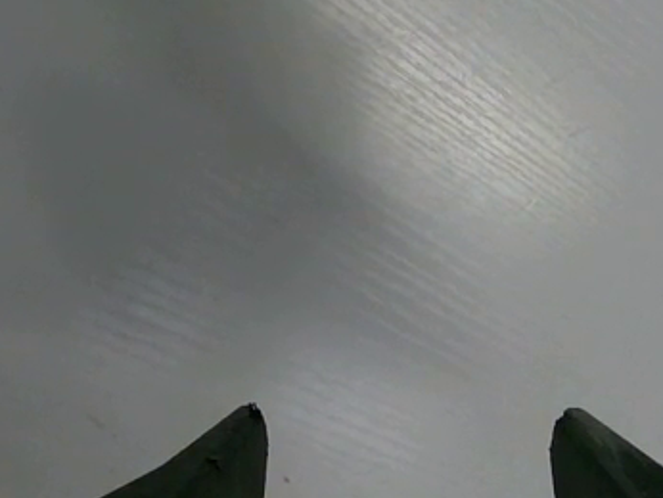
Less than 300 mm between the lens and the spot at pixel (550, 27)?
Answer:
Yes
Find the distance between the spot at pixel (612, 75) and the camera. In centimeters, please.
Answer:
21.9 cm
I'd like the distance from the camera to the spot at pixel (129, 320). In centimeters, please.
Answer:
23.1 cm
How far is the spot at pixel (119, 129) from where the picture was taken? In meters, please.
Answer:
0.213 m
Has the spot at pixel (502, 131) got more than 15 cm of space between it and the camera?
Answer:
Yes
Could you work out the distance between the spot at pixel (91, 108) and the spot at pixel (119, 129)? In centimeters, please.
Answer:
0.9 cm
